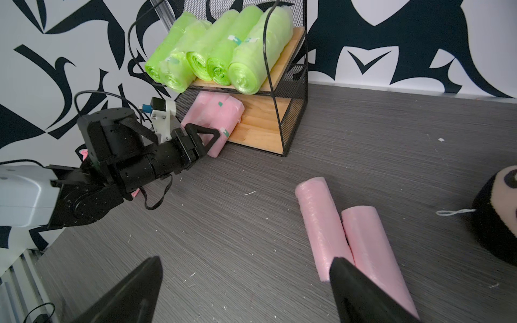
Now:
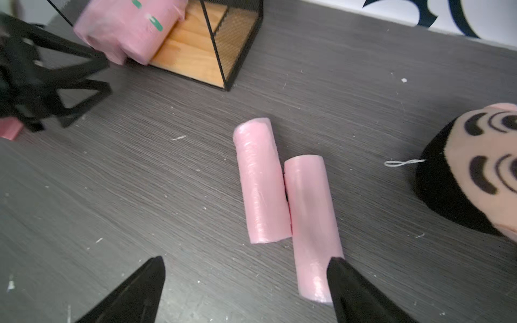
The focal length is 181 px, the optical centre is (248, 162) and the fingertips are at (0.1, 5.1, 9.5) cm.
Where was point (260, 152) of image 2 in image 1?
[320, 204]
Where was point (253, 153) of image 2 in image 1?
[315, 205]
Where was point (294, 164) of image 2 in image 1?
[350, 214]
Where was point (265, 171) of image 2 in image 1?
[326, 219]
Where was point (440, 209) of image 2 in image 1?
[508, 258]
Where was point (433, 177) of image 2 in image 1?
[488, 225]
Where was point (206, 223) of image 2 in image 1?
[277, 263]
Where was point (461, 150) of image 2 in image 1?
[505, 201]
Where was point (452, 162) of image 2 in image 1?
[500, 211]
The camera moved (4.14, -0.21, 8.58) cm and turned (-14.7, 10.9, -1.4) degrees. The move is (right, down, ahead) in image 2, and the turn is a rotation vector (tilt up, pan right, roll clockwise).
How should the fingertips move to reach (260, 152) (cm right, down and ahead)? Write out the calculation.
Same point in image 1: (320, 204)
Lens distortion: small
Without the rotation = (320, 204) rotated by (14.7, -10.9, 1.4) degrees = (281, 157)
Shift in x = 281 - 260 = 21 px
Pixels from centre = 281 - 248 = 33 px
Depth = (focal length * move right - pixels from centre * move ahead) / shift = (181 * 4.14 - 33 * 8.58) / 21 = (749.34 - 283.14) / 21 = 466.2 / 21 = 22.2 cm
Right of the camera = (x - centre x) * depth / focal length = (260 - 248) * 22.2 / 181 = 1.5 cm
Down from the camera = (y - centre y) * depth / focal length = (152 - 162) * 22.2 / 181 = -1.2 cm
Offset = (right, down, depth) - fingertips = (1.5, -1.2, 22.2) - (0.1, 5.1, 9.5) = (1.4, -6.3, 12.7) cm
Would closing now pinch that exact spot? no
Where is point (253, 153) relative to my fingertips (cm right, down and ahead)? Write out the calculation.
Same point in image 1: (315, 205)
Lens distortion: small
Without the rotation = (315, 205) rotated by (14.7, -10.9, 1.4) degrees = (276, 158)
Shift in x = 276 - 253 = 23 px
Pixels from centre = 276 - 248 = 28 px
Depth = (focal length * move right - pixels from centre * move ahead) / shift = (181 * 4.14 - 28 * 8.58) / 23 = (749.34 - 240.24) / 23 = 509.1 / 23 = 22.1 cm
Right of the camera = (x - centre x) * depth / focal length = (253 - 248) * 22.1 / 181 = 0.6 cm
Down from the camera = (y - centre y) * depth / focal length = (153 - 162) * 22.1 / 181 = -1.1 cm
Offset = (right, down, depth) - fingertips = (0.6, -1.1, 22.1) - (0.1, 5.1, 9.5) = (0.5, -6.2, 12.6) cm
Would closing now pinch that exact spot? no
